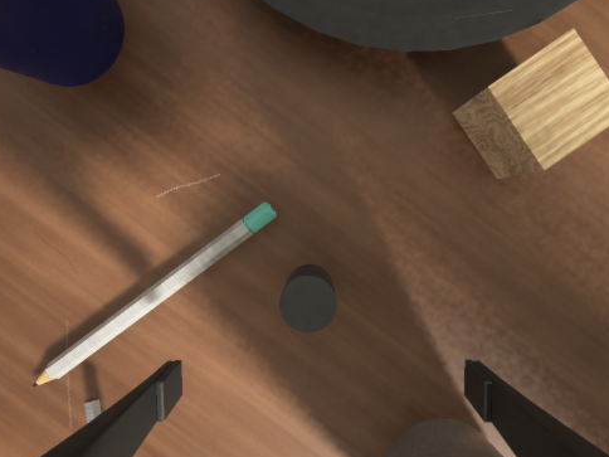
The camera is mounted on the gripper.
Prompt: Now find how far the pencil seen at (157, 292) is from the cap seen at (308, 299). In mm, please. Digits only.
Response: 66

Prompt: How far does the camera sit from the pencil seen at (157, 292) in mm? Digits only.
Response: 158

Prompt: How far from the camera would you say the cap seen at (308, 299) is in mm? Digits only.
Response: 134

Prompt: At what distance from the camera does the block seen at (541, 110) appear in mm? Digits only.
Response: 124

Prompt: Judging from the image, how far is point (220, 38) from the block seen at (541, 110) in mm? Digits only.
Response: 125

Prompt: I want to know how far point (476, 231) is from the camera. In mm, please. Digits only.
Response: 160

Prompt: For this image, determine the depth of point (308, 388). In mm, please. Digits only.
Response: 165

